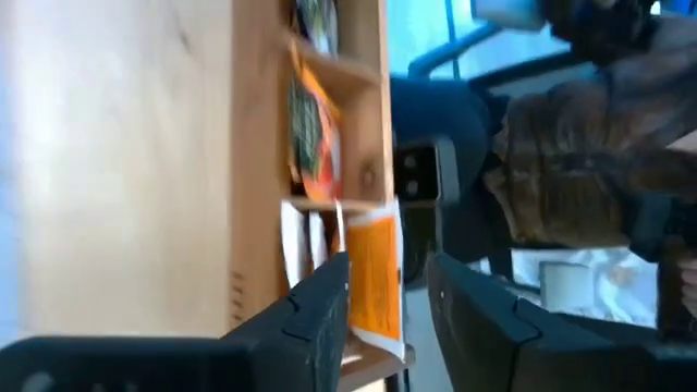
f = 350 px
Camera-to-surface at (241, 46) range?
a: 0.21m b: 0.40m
a
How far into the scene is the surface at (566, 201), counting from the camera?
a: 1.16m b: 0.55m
b
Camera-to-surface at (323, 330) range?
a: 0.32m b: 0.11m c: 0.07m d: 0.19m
c
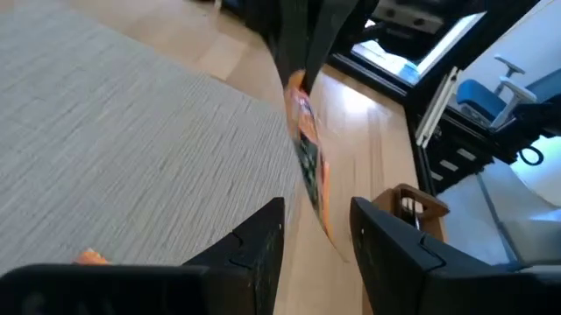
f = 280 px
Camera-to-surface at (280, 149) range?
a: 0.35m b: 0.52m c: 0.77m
a
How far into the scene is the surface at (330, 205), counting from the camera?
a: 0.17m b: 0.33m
b
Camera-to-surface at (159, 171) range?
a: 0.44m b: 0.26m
b
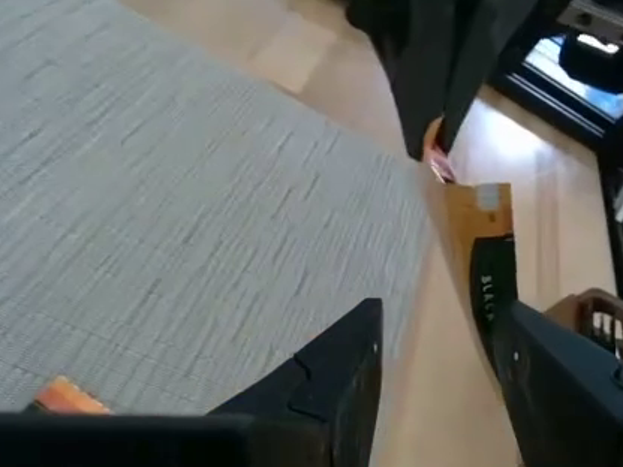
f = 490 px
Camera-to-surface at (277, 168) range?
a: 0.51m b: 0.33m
b
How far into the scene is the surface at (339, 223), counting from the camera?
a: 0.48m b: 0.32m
b
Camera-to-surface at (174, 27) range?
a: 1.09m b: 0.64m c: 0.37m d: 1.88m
c
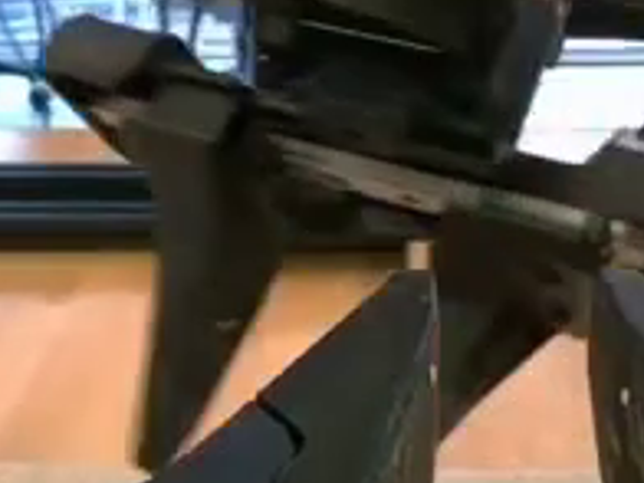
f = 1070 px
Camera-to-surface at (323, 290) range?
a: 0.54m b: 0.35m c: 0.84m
a
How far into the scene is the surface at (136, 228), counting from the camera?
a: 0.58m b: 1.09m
a
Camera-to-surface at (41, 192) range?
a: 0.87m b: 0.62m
b
